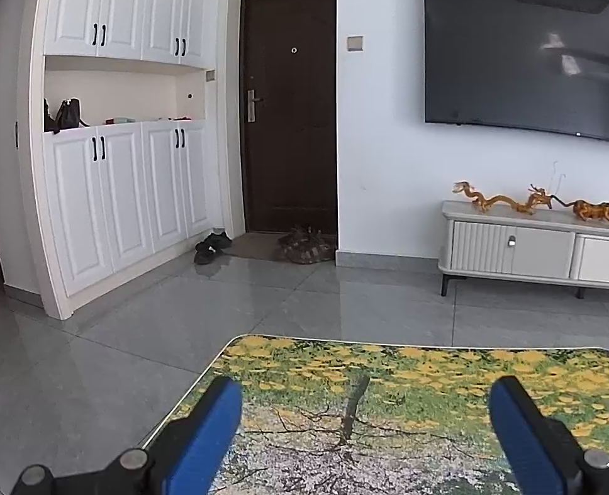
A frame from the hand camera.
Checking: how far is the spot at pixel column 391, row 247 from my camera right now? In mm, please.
2078 millimetres
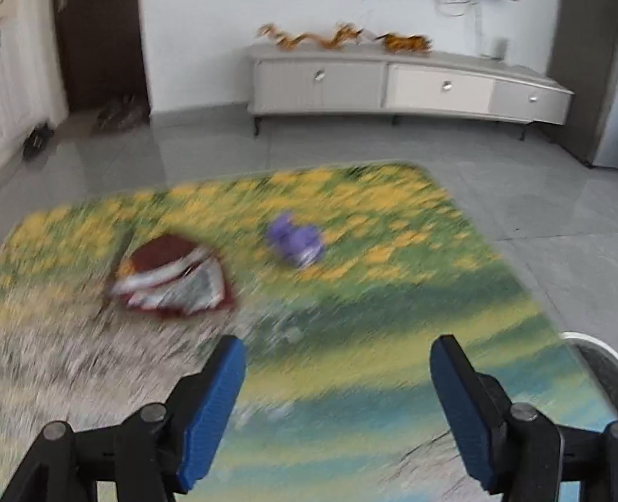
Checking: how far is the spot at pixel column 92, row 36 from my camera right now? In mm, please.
1909 millimetres
